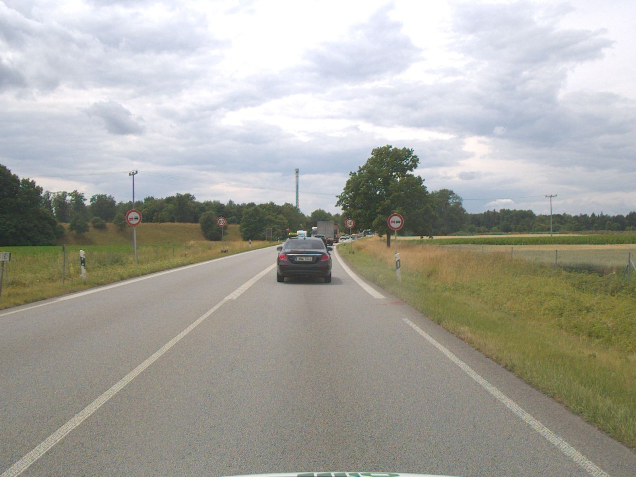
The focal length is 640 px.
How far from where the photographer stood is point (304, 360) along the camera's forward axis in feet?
25.4

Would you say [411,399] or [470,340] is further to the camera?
[470,340]

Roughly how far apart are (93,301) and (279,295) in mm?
4487

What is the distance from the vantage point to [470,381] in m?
6.81

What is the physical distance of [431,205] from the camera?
75.6 metres

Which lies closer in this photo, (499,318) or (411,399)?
(411,399)

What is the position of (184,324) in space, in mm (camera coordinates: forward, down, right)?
(10831, 1392, -2258)

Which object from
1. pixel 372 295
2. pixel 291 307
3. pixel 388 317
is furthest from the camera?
pixel 372 295

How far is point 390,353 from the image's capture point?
8.45 metres

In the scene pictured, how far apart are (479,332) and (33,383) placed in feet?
20.1

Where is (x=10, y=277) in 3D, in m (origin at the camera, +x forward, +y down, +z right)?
(26.14, 1.52, -12.55)

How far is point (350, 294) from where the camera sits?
1686 cm

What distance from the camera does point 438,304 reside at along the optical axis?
13.3m

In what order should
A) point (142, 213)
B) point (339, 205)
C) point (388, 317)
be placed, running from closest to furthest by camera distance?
point (388, 317)
point (142, 213)
point (339, 205)

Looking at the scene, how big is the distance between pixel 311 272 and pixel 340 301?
5003 millimetres

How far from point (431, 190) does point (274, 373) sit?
72.8 metres

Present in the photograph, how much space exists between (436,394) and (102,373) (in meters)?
3.58

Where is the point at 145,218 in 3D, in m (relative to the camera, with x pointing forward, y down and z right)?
(30.06, -0.90, -8.09)

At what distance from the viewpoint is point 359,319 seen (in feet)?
38.2

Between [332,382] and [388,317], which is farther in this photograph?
[388,317]

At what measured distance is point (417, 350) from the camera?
28.3ft

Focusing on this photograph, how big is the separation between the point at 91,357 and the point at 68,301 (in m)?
7.36

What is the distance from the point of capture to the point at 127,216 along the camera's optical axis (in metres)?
29.6
